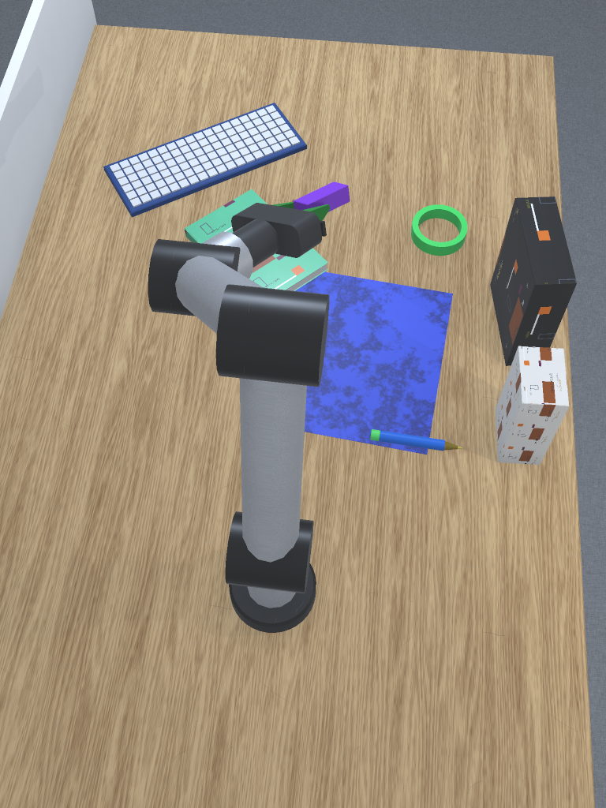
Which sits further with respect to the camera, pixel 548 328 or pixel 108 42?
pixel 108 42

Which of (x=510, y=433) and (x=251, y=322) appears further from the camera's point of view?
(x=510, y=433)

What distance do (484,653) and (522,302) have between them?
20.33 inches

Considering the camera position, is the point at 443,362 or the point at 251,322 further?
the point at 443,362

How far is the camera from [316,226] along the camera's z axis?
124.5 cm

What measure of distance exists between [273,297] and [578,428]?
1.57m

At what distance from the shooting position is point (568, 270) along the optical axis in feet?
4.41

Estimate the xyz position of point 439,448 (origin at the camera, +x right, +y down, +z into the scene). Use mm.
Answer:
(210, 68, 1429)

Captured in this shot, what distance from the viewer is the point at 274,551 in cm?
113.4

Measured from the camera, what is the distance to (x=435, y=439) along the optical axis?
1431 mm

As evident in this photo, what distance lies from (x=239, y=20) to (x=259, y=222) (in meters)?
2.10

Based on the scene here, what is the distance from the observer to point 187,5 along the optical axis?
3098 millimetres

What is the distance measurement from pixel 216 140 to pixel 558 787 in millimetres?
1234

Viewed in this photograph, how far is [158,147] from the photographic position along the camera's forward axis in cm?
174.5

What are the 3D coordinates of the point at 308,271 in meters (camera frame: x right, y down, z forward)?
(0.010, -0.226, 1.590)

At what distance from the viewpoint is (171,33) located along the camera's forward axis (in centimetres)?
192.8

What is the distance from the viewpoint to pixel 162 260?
1.14 m
